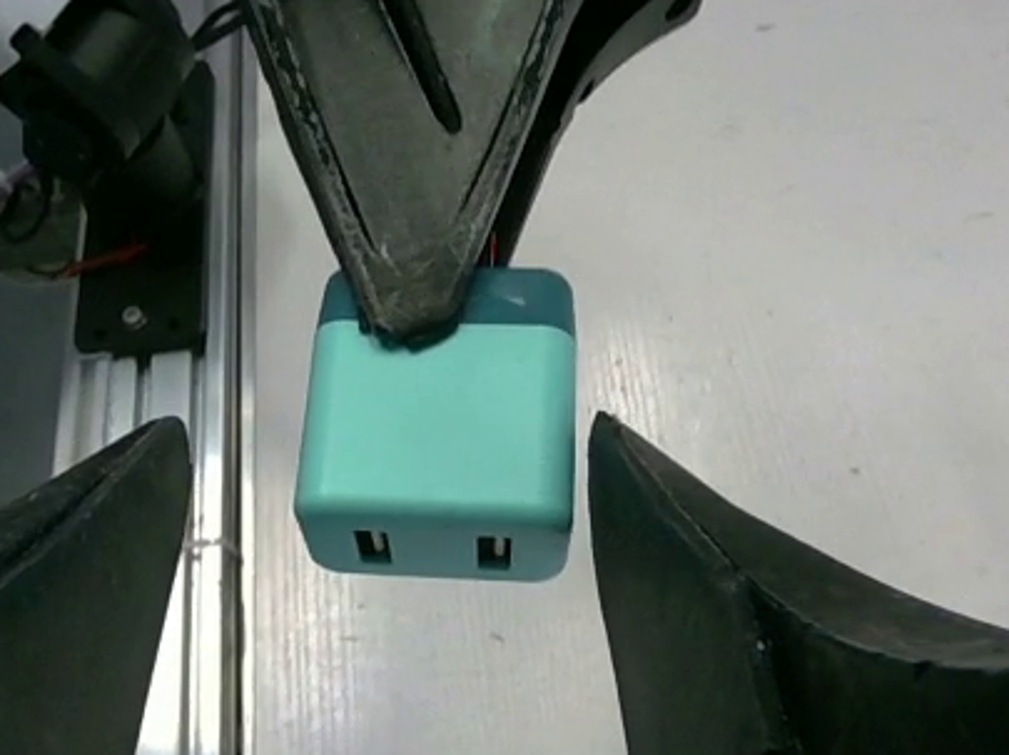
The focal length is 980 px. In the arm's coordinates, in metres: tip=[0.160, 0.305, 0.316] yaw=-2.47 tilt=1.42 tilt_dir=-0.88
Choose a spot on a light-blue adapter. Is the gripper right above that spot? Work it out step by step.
Light-blue adapter: pixel (439, 447)
Spot straight below the gripper: (499, 737)
Error right in the image ≈ 0.010 m (measured in the arm's xy plane; from this camera angle, the point appears left of the landing spot)
Error up in the image ≈ -0.004 m
Image right, in the arm's axes = (cos(yaw), sin(yaw)) = (cos(-2.47), sin(-2.47)) = (-0.783, -0.622)
Image up, in the arm's axes = (-sin(yaw), cos(yaw)) = (0.622, -0.783)
Move = error right × image right + error up × image up = 0.010 × (-0.783, -0.622) + (-0.004) × (0.622, -0.783) = (-0.010, -0.003) m
New position = tip + move = (0.160, 0.305) + (-0.010, -0.003) = (0.150, 0.302) m
Distance to move = √((-0.010)² + (-0.003)²) = 0.010 m
Lined up (within 0.02 m)? 0.010 < 0.02, so yes
